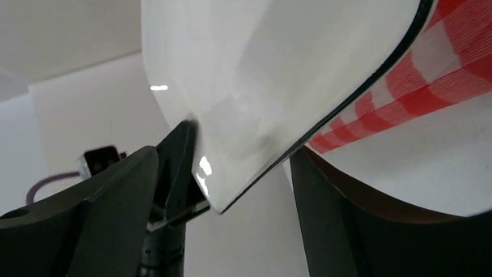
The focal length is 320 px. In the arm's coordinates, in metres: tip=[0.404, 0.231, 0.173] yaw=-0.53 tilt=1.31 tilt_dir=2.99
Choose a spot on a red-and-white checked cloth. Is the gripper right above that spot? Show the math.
Red-and-white checked cloth: pixel (446, 69)
Going straight down, the gripper lands at: (464, 78)
Gap right in the picture ≈ -0.009 m
Gap up in the picture ≈ -0.005 m (measured parallel to the ground, though from here the point appears above the landing spot)
Picture right, in the arm's axes = (cos(yaw), sin(yaw)) = (cos(-0.53), sin(-0.53)) = (0.863, -0.506)
Picture up, in the arm's axes = (-sin(yaw), cos(yaw)) = (0.506, 0.863)
Move = gap right × picture right + gap up × picture up = -0.009 × (0.863, -0.506) + (-0.005) × (0.506, 0.863) = (-0.010, 0.000) m
New position = tip + move = (0.404, 0.231) + (-0.010, 0.000) = (0.394, 0.231) m
Length of the move = √((-0.010)² + 0.000²) = 0.010 m
Lined up (within 0.02 m)? 0.010 < 0.02, so yes
